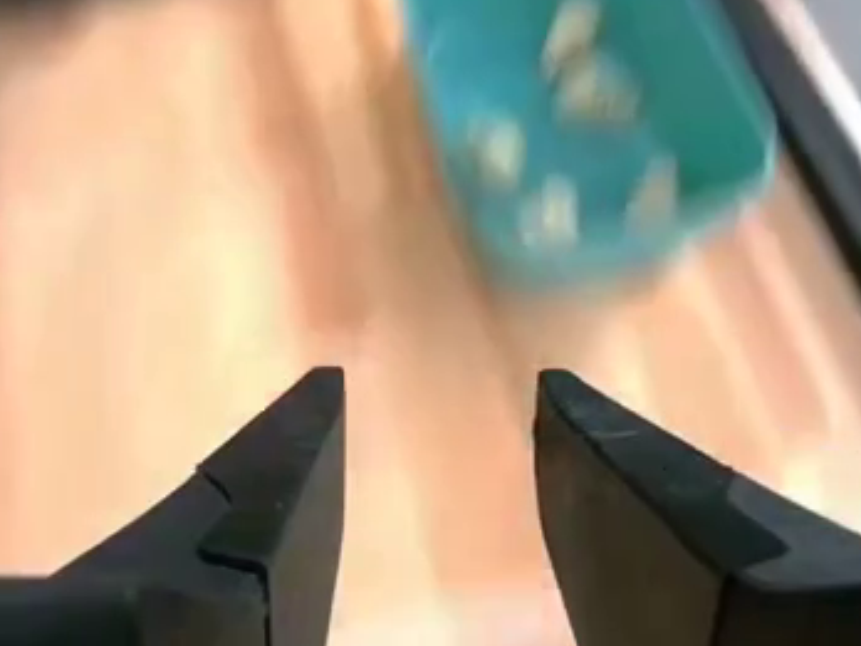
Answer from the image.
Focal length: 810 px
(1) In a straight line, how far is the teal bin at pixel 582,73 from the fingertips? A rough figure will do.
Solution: 260 millimeters
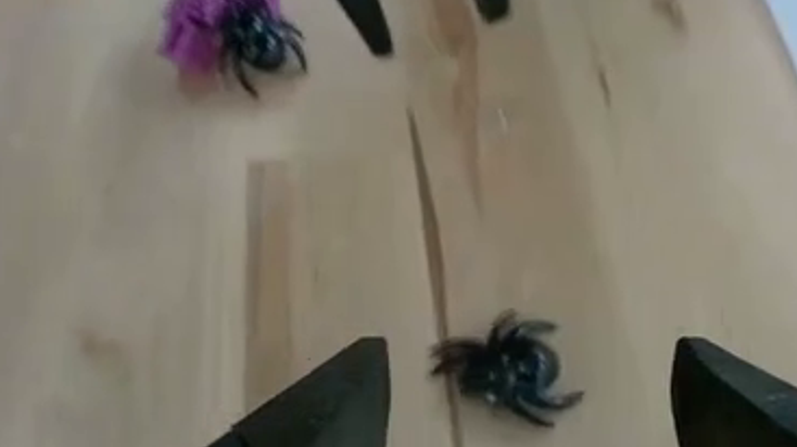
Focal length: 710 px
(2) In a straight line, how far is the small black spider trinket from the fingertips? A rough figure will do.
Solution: 46 millimeters
